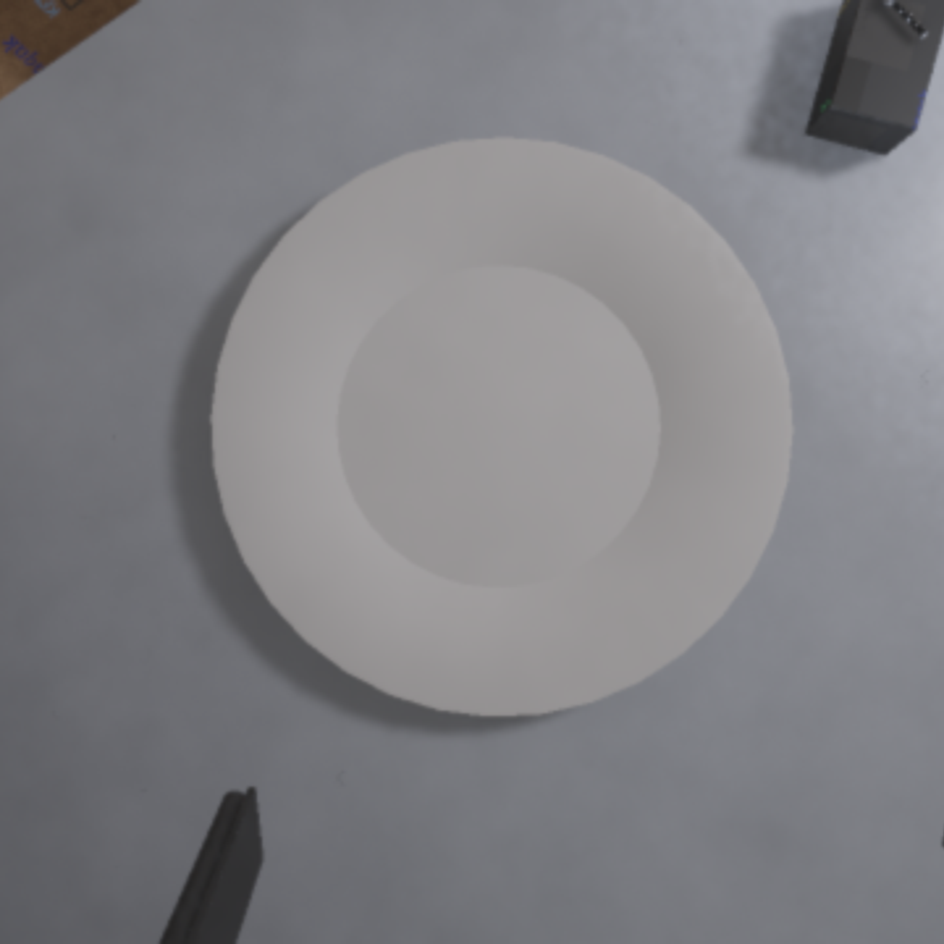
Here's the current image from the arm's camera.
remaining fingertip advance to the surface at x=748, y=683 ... 196 mm
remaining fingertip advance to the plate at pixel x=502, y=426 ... 230 mm
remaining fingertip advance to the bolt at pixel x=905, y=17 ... 250 mm
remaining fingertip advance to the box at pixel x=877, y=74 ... 247 mm
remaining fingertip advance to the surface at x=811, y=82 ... 274 mm
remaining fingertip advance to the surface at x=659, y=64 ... 279 mm
